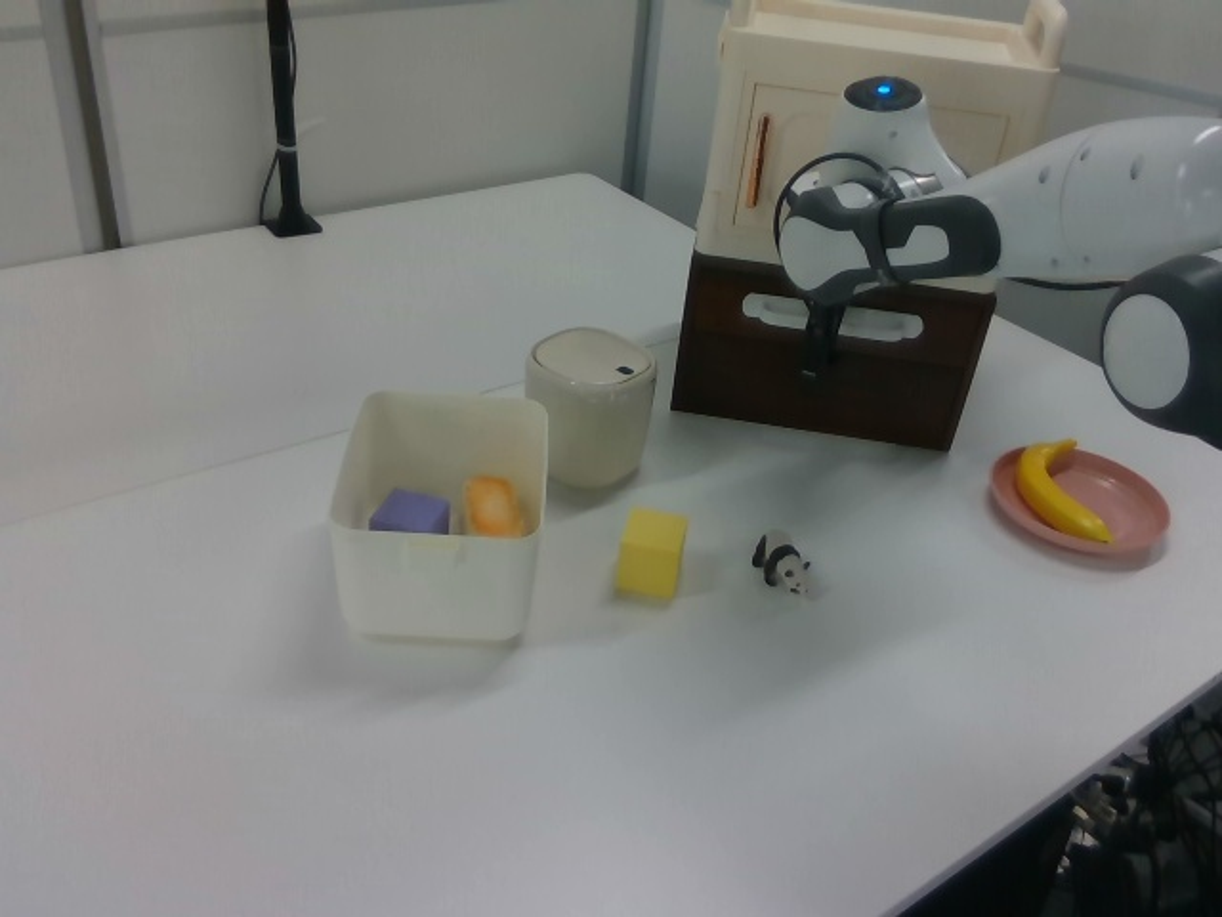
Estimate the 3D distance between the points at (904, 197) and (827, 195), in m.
0.07
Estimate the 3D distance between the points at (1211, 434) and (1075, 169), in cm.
21.6
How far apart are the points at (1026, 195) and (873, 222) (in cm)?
13.5
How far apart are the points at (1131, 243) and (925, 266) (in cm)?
16.9
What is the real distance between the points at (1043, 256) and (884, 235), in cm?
13.3
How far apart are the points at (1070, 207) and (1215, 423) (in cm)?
19.7
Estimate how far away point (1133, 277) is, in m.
0.78
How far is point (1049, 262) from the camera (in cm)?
81.8
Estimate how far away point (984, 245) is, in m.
0.84
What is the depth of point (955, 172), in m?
1.02
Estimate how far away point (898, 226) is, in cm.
89.5
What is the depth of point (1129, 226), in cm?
74.1
